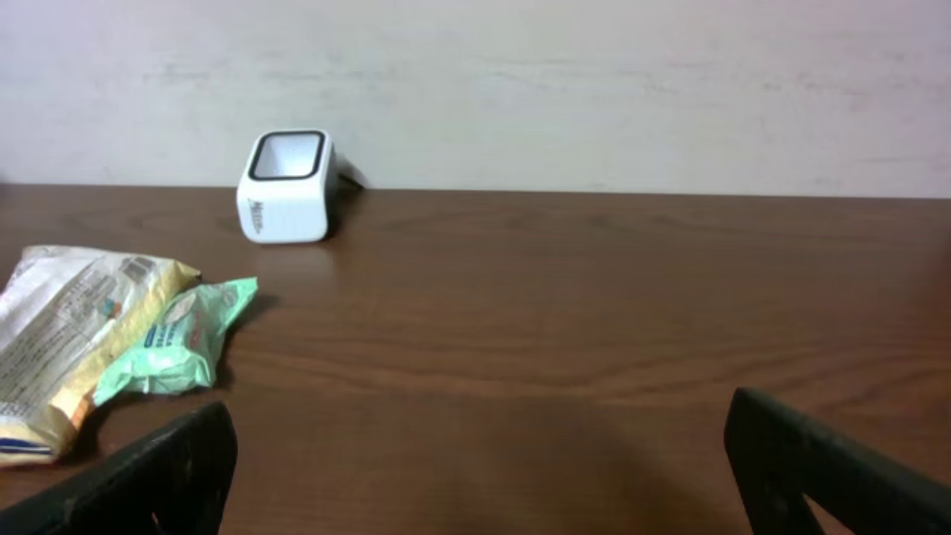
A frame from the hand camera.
**Which way does the white barcode scanner travel if it's shoved inward, toward the photo's middle, left or right?**
right

**To close the horizontal gap between the white barcode scanner and the gripper by moving only the gripper, should it be shifted right or left?**
left

**If a ripple spread out evenly in all directions from the camera, which object would it pass first, the white barcode scanner or the green packet seen at (167, 364)?**
the green packet

